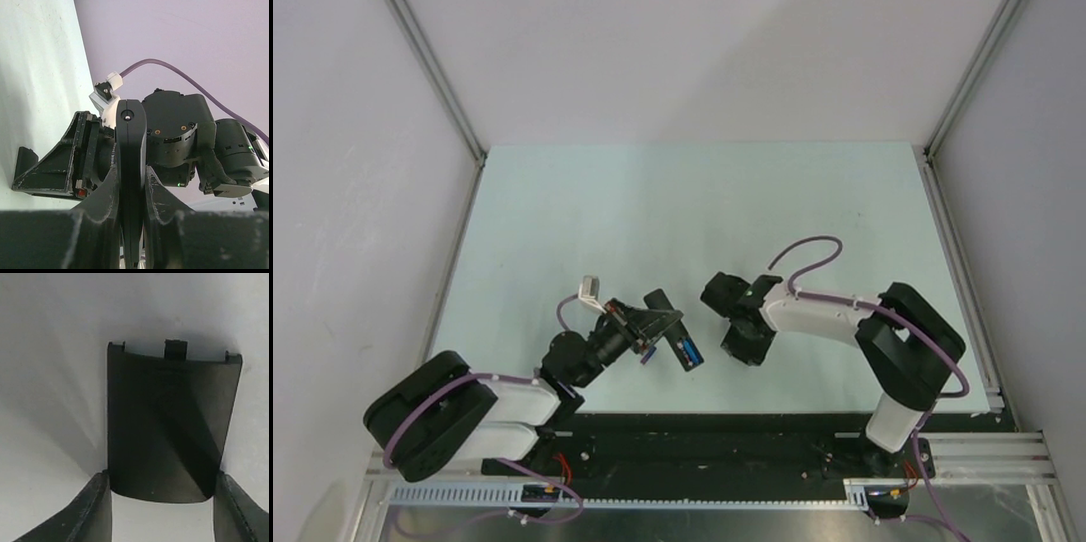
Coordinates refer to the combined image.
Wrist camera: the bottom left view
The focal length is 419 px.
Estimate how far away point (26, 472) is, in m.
0.150
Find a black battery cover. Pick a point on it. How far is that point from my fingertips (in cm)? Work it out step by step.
Where the fingertips would meet: pixel (165, 484), depth ≈ 14.9 cm
Black battery cover: pixel (170, 418), depth ≈ 12.5 cm
Ahead = object depth - fingertip depth = 12.5 - 14.9 = -2.4 cm
Right of the fingertips ≈ 0.2 cm
Down from the fingertips ≈ -2.2 cm
Distance = √(ahead² + right² + down²) = √((-2.4)² + 0.2² + (-2.2)²) = 3.3 cm
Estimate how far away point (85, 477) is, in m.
0.150
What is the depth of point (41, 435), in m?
0.140
